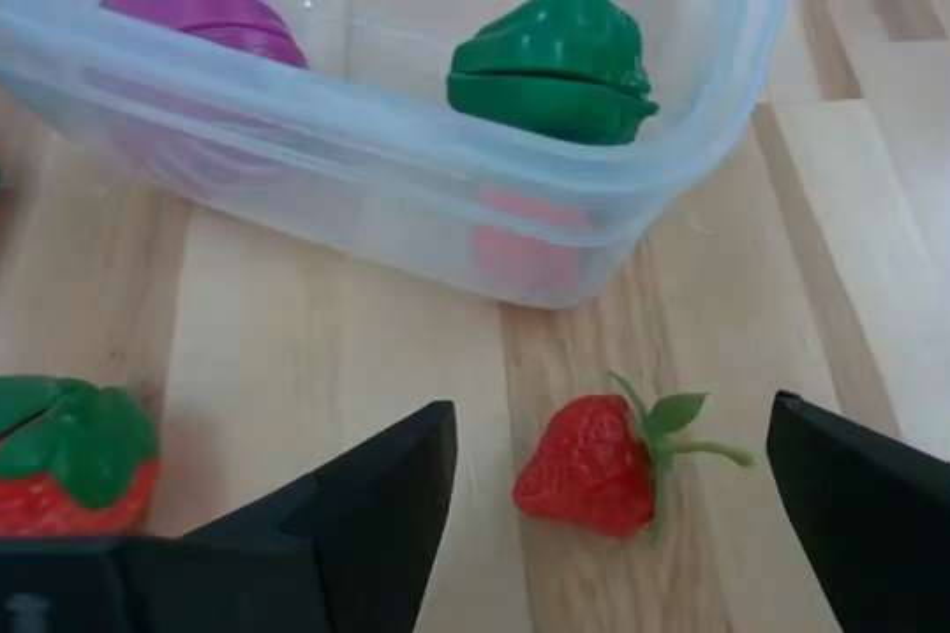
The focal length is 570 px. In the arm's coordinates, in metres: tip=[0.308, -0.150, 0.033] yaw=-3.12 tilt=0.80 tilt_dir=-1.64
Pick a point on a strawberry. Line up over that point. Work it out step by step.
Strawberry: pixel (591, 476)
Spot straight below the gripper: (598, 438)
Gap right in the image ≈ -0.001 m
Gap up in the image ≈ -0.007 m
Image right, in the arm's axes = (cos(yaw), sin(yaw)) = (cos(-3.12), sin(-3.12)) = (-1.000, -0.022)
Image up, in the arm's axes = (-sin(yaw), cos(yaw)) = (0.022, -1.000)
Move = gap right · image right + gap up · image up = -0.001 · (-1.000, -0.022) + (-0.007) · (0.022, -1.000) = (0.001, 0.007) m
Goal = tip + move = (0.308, -0.150) + (0.001, 0.007) = (0.309, -0.143) m
Length of the move = √(0.001² + 0.007²) = 0.007 m
Lined up to begin with (within 0.02 m)? 0.007 < 0.02, so yes
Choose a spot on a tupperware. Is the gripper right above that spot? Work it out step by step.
Tupperware: pixel (328, 150)
Spot straight below the gripper: (598, 438)
Gap right in the image ≈ -0.048 m
Gap up in the image ≈ 0.033 m
Image right, in the arm's axes = (cos(yaw), sin(yaw)) = (cos(-3.12), sin(-3.12)) = (-1.000, -0.022)
Image up, in the arm's axes = (-sin(yaw), cos(yaw)) = (0.022, -1.000)
Move = gap right · image right + gap up · image up = -0.048 · (-1.000, -0.022) + 0.033 · (0.022, -1.000) = (0.049, -0.032) m
Goal = tip + move = (0.308, -0.150) + (0.049, -0.032) = (0.357, -0.182) m
Length of the move = √(0.049² + (-0.032)²) = 0.059 m
Lined up (within 0.02 m)? 0.059 ≥ 0.02, so no
